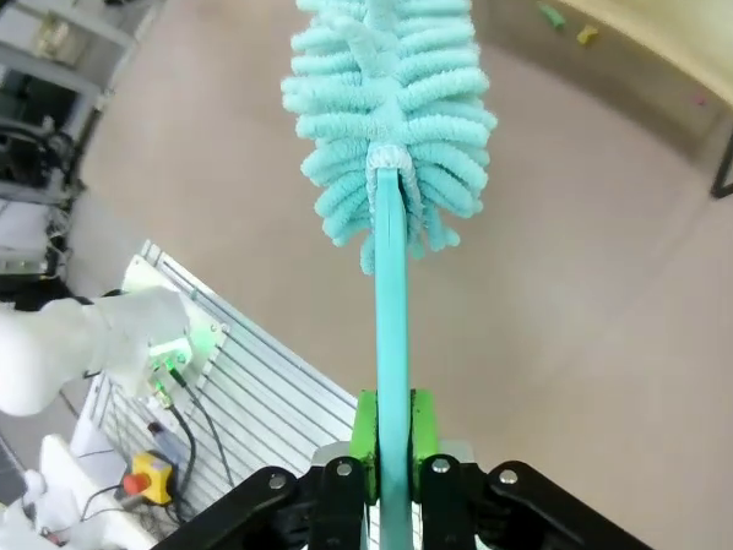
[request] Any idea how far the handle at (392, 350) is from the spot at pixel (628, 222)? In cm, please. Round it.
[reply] ~35 centimetres
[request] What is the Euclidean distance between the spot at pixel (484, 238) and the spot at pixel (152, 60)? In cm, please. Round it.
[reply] Roughly 61 centimetres.
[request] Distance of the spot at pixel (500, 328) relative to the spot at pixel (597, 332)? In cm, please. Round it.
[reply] Estimated: 10 centimetres.
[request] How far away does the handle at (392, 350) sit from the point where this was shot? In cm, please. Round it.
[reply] Approximately 12 centimetres.
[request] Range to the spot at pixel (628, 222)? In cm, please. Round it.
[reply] Depth: 37 centimetres.
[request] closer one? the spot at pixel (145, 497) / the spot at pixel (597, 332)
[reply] Closer: the spot at pixel (597, 332)
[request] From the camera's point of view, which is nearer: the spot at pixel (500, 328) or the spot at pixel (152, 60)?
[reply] Going with the spot at pixel (500, 328).
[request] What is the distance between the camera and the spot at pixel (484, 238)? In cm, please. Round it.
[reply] The spot at pixel (484, 238) sits about 43 centimetres away.
